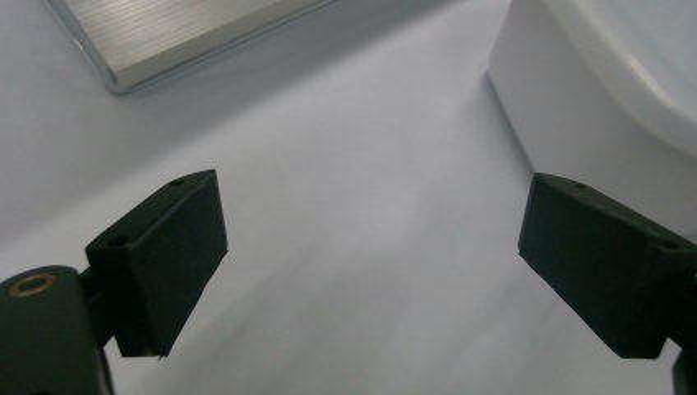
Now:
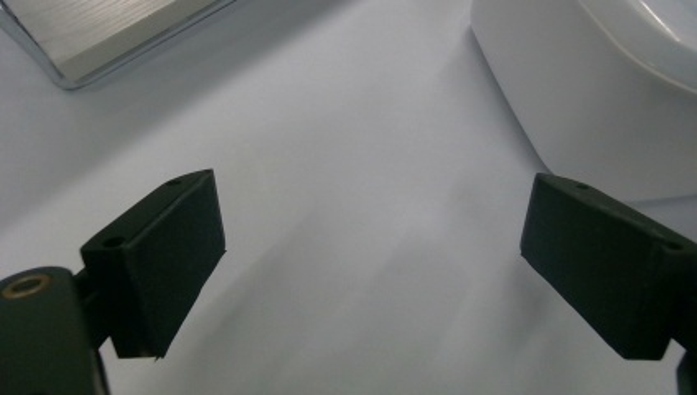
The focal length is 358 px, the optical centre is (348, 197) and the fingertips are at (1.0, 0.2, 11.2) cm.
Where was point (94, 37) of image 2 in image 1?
[149, 49]
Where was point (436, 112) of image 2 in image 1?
[452, 144]
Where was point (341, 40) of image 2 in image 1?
[369, 72]
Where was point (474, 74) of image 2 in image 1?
[488, 114]
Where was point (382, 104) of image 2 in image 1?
[403, 133]
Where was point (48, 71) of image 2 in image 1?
[104, 77]
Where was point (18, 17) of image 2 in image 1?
[82, 24]
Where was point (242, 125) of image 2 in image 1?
[278, 142]
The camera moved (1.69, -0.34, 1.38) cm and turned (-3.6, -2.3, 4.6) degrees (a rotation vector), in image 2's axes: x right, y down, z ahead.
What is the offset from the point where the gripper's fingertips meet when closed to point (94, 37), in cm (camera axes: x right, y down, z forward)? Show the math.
Match in image 1: (149, 49)
Lens distortion: small
Without the rotation = (149, 49) rotated by (3.6, 2.3, -4.6) degrees = (150, 42)
Parallax in x = 150 - 94 = 56 px
Pixels from centre = 150 - 348 = -198 px
Depth = (focal length * move right - pixels from centre * move ahead) / parallax = (358 * 1.69 - (-198) * 1.38) / 56 = (605.02 - (-273.24)) / 56 = 878.26 / 56 = 15.7 cm
Right of the camera ~ -11.3 cm
Down from the camera ~ -7.1 cm
From the fingertips = (right, down, depth) - fingertips = (-11.3, -7.1, 15.7) - (1.0, 0.2, 11.2) = (-12.3, -7.3, 4.5) cm
Between the fingers? no
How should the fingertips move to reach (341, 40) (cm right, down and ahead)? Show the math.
Match in image 1: (369, 72)
Lens distortion: small
Without the rotation = (369, 72) rotated by (3.6, 2.3, -4.6) degrees = (373, 44)
Parallax in x = 373 - 341 = 32 px
Pixels from centre = 373 - 348 = 25 px
Depth = (focal length * move right - pixels from centre * move ahead) / parallax = (358 * 1.69 - 25 * 1.38) / 32 = (605.02 - 34.5) / 32 = 570.52 / 32 = 17.8 cm
Right of the camera = (x - centre x) * depth / focal length = (341 - 348) * 17.8 / 358 = -0.3 cm
Down from the camera = (y - centre y) * depth / focal length = (40 - 197) * 17.8 / 358 = -7.8 cm
From the fingertips = (right, down, depth) - fingertips = (-0.3, -7.8, 17.8) - (1.0, 0.2, 11.2) = (-1.3, -8.0, 6.6) cm
Between the fingers? no
